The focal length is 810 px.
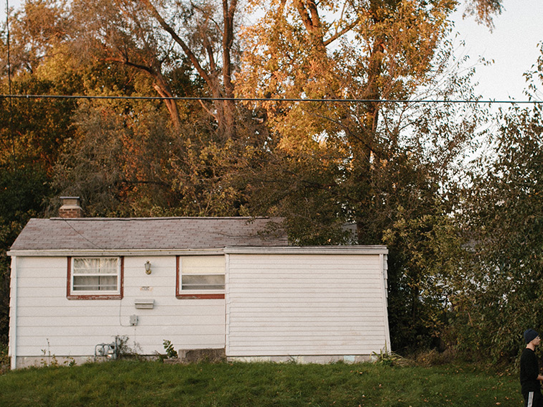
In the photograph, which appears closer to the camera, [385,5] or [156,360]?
[156,360]

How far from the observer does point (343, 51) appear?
84.6ft

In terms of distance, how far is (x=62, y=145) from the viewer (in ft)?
135

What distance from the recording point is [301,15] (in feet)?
90.8

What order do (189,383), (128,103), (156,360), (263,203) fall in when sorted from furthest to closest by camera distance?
1. (128,103)
2. (263,203)
3. (156,360)
4. (189,383)

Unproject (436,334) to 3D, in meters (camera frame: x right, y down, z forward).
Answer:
(4.28, 3.43, 20.86)

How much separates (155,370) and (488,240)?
24.6 feet

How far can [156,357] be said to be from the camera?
2003 cm

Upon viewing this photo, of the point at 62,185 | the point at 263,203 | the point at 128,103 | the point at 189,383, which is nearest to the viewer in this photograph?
the point at 189,383

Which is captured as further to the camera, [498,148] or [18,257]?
[18,257]

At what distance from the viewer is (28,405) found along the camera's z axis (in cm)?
1451

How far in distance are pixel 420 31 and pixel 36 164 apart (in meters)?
20.4

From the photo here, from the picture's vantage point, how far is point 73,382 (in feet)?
52.8

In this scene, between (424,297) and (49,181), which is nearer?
(424,297)

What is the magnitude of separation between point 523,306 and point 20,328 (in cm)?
1201

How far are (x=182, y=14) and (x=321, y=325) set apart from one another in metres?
23.9

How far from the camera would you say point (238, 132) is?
33.0 metres

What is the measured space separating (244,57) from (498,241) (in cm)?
1405

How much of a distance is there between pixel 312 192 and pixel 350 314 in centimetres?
520

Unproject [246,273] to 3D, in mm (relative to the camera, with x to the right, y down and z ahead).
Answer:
(-597, 1681, 19865)

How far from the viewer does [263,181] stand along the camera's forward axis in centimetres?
2420

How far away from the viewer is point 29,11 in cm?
4157

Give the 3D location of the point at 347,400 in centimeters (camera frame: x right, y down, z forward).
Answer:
(136, 351, 1444)
